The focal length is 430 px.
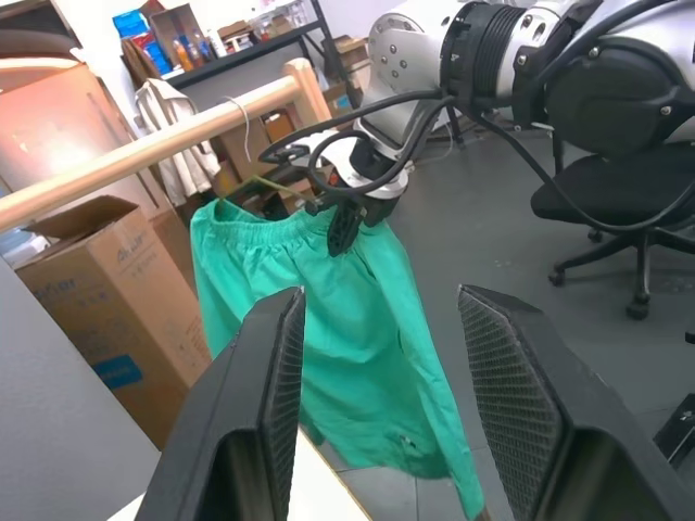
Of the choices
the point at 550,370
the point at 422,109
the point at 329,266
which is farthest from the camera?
the point at 329,266

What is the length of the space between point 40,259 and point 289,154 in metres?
0.912

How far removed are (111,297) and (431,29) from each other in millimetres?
982

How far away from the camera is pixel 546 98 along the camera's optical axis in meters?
0.254

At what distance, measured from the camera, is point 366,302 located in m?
0.475

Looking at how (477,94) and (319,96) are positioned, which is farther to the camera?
(319,96)

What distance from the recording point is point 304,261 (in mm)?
463

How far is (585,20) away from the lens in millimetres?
235

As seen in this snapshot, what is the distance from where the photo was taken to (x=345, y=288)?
0.469 m

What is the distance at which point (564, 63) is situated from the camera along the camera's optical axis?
235 mm

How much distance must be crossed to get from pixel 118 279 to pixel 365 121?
0.865m

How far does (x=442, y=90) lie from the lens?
29.0 centimetres

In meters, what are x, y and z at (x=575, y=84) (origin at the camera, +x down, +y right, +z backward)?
(-0.100, 0.126, -0.236)

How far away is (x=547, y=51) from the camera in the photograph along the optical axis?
24.2 cm

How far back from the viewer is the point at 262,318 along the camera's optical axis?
0.081 meters

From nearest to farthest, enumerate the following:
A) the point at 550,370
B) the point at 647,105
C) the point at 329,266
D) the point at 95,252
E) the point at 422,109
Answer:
1. the point at 550,370
2. the point at 647,105
3. the point at 422,109
4. the point at 329,266
5. the point at 95,252

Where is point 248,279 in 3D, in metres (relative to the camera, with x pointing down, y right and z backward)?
(0.019, -0.114, -0.489)

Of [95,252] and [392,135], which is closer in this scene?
[392,135]

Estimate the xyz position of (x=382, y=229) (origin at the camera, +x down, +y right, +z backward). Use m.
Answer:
(-0.033, 0.034, -0.426)

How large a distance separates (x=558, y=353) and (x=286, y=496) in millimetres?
52

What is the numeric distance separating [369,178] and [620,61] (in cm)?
19.1

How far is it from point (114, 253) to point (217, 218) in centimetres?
63.1
